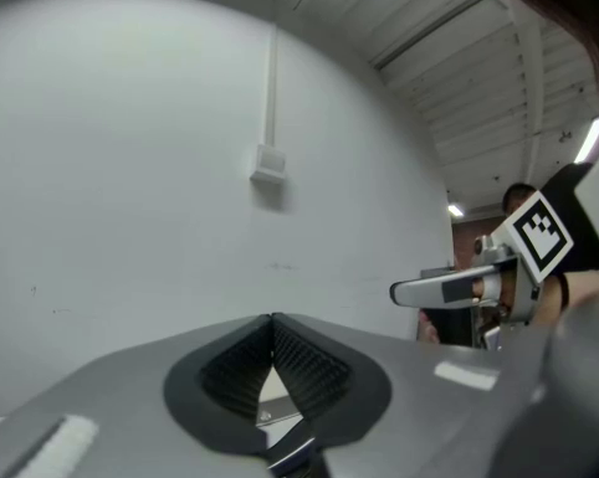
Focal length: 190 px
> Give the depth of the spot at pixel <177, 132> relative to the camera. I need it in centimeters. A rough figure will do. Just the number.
34
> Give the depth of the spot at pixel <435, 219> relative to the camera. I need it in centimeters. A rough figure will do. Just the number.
126
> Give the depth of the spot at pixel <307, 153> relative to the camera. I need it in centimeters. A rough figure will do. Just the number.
58
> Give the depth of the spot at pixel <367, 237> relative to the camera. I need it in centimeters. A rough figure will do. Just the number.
72
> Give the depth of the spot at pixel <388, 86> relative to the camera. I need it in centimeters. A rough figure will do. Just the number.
117
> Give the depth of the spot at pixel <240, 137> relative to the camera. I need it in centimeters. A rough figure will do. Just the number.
44
